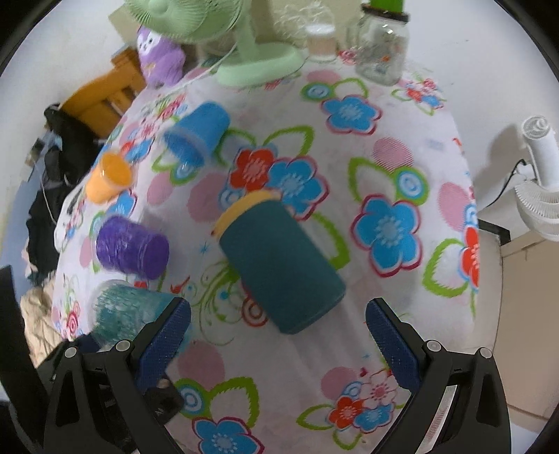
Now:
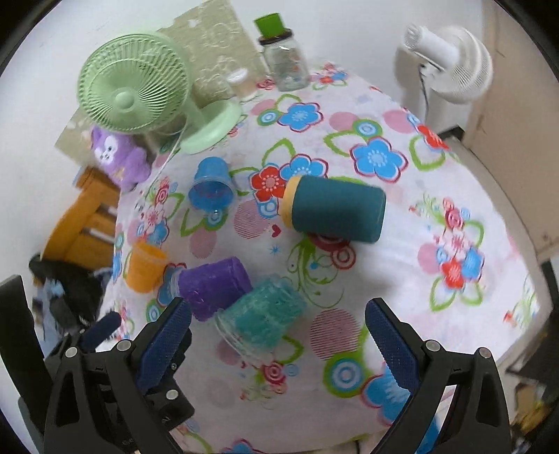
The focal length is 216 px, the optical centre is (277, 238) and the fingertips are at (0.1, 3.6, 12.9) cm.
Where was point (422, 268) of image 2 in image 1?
[320, 386]
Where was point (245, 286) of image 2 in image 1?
[149, 270]
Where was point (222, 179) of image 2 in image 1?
[196, 139]
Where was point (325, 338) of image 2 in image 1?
[187, 363]
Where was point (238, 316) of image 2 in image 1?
[106, 308]
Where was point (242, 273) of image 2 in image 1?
[159, 253]
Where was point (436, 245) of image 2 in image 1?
[356, 377]
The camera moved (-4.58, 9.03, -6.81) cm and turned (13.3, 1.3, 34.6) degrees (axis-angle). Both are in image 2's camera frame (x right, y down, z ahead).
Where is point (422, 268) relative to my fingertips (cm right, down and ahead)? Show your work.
Same point in image 1: (320, 386)
Lens distortion: too large to triangulate
Estimated depth ≈ 20.3 cm
Right of the camera ≈ 16.4 cm
Down from the camera ≈ 3.3 cm
Offset = (right, down, depth) - fingertips = (16.4, 3.3, 20.3) - (0.1, 3.6, 12.9) = (16.3, -0.3, 7.4) cm
Between the fingers? no
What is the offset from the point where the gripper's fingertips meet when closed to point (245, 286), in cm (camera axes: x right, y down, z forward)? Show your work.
Same point in image 1: (149, 270)
Lens distortion: too large to triangulate
Estimated depth ≈ 24.0 cm
Right of the camera ≈ -3.7 cm
Down from the camera ≈ 5.5 cm
Offset = (right, down, depth) - fingertips = (-3.7, 5.5, 24.0) - (0.1, 3.6, 12.9) = (-3.8, 1.9, 11.1) cm
Between the fingers? no
